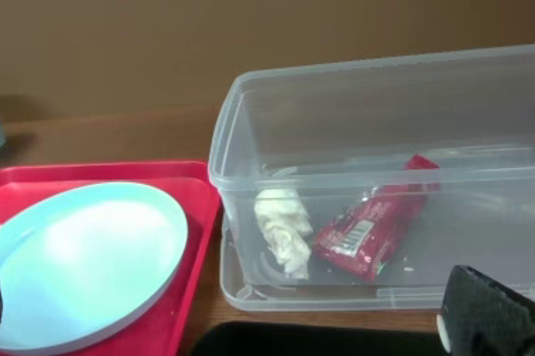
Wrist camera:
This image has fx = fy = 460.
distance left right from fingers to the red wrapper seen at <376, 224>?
9 cm to the right
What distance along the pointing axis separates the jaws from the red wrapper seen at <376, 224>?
15 cm
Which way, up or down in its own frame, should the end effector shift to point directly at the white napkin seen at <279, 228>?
down
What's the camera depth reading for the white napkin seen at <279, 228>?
29 cm
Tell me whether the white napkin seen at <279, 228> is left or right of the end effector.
right
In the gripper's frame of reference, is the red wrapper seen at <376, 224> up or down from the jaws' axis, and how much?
10 cm down
